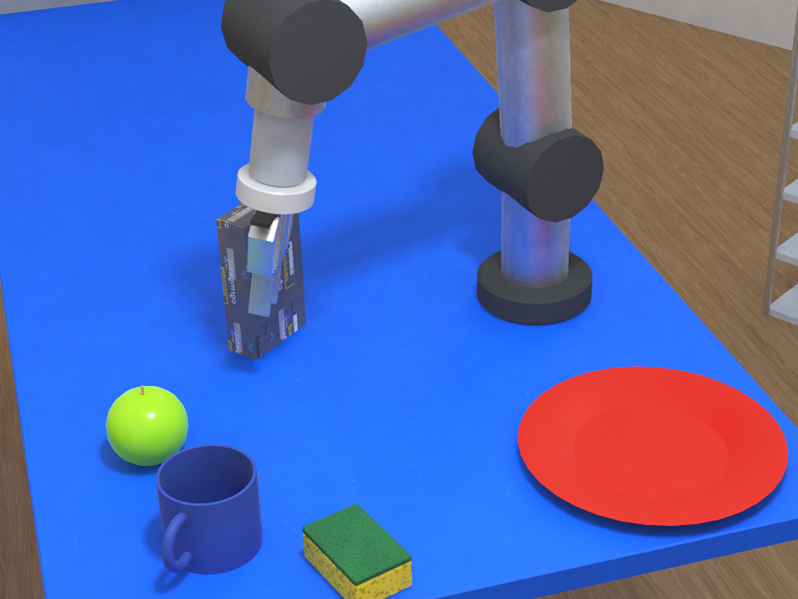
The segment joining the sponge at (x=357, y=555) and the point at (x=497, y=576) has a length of 0.13 meters.
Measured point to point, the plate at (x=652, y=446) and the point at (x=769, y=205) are 2.22 meters apart.
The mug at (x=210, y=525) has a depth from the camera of 1.36 meters.
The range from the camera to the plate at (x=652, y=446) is 1.54 meters.
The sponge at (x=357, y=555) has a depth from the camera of 1.36 meters.
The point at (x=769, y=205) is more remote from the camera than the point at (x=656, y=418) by 2.06 meters.
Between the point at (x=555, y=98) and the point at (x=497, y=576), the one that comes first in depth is the point at (x=497, y=576).
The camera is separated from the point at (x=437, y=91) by 2.33 meters.
